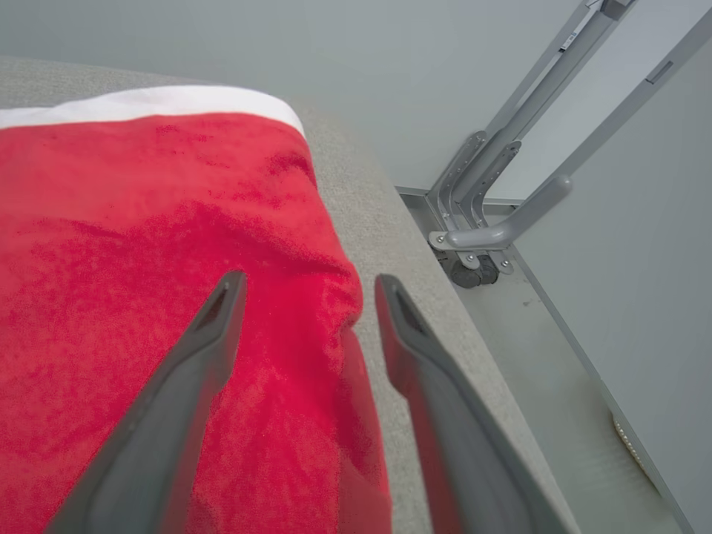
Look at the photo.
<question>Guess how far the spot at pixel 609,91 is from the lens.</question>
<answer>29.7 inches.</answer>
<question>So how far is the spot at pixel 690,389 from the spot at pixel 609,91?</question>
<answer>22.4 inches.</answer>
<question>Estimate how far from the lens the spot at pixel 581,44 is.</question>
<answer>27.2 inches.</answer>
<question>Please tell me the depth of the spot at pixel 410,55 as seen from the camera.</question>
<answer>23.1 inches.</answer>
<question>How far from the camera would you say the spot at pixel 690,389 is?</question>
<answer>20.7 inches.</answer>
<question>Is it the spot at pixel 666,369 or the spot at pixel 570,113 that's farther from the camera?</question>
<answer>The spot at pixel 570,113.</answer>
